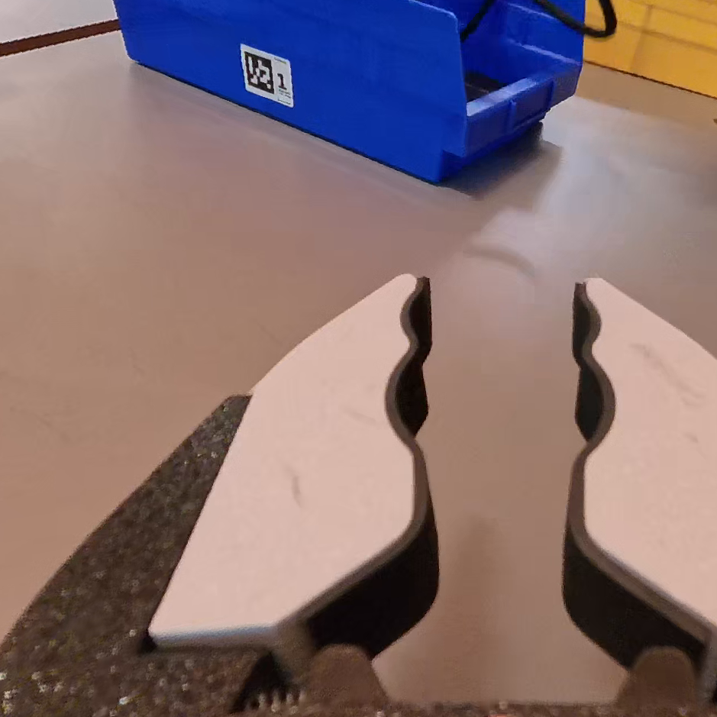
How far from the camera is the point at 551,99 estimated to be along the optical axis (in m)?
0.438

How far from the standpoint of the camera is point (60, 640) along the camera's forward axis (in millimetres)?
71

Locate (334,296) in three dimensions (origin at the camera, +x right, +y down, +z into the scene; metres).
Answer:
(-0.005, -0.030, 0.297)

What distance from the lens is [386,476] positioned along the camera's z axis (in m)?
0.081

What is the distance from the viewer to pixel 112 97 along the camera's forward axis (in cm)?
44.8

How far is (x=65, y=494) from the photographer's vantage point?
0.214 m

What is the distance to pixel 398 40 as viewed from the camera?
13.54 inches

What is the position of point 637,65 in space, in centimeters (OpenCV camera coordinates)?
(33.9, -35.6, 66.6)

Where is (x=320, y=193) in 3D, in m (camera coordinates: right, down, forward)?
(-0.015, -0.098, 0.371)

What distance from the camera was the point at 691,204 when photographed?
406 millimetres

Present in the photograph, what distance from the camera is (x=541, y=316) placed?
293 millimetres

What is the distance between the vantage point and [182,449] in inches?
3.60
